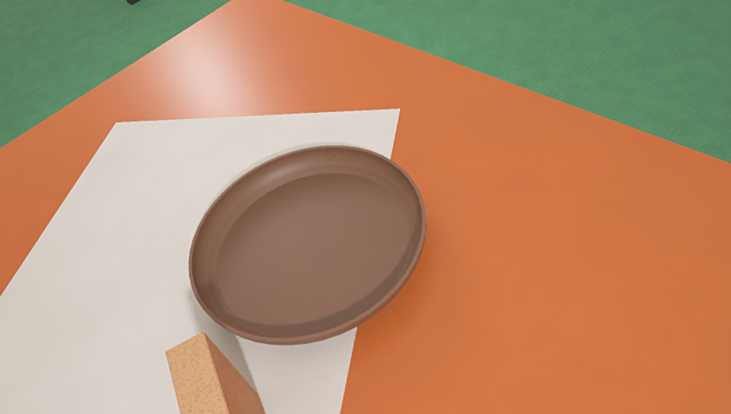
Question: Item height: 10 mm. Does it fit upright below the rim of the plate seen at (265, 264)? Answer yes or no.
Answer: yes

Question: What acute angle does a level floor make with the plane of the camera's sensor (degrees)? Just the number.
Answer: 42

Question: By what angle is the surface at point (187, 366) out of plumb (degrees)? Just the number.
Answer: 90

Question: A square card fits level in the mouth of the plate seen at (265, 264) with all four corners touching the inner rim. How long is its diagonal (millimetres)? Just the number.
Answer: 183

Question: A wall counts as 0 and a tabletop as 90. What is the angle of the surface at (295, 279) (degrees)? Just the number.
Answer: 90

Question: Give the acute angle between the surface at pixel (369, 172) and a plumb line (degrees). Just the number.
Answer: 49

